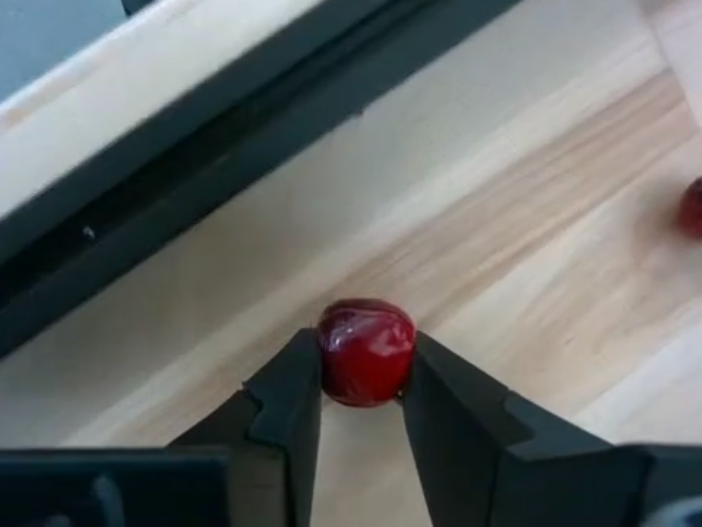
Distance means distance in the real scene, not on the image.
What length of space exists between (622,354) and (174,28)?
0.14 meters

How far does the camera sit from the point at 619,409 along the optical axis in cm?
13.3

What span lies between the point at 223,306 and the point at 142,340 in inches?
0.79

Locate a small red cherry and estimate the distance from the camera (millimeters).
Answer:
[366, 352], 95 millimeters

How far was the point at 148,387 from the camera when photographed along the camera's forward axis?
0.352 ft

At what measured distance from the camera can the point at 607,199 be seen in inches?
4.99

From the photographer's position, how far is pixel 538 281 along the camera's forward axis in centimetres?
12.5

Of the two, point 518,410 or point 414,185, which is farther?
point 414,185

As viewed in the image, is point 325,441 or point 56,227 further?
point 325,441

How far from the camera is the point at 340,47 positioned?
92mm

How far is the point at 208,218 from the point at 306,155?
2.7 cm

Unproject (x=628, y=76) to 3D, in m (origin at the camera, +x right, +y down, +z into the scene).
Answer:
(0.070, -0.047, 0.125)

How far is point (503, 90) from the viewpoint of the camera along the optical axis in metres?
0.12

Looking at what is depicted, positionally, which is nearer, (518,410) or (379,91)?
(518,410)

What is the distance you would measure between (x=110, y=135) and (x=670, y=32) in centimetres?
13.9

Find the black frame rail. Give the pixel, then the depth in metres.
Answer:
(138, 163), 0.084 metres

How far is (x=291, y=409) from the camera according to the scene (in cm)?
6.8

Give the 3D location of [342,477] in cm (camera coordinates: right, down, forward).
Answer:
(-0.2, 5.4, 11.9)

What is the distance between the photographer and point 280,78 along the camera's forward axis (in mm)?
90
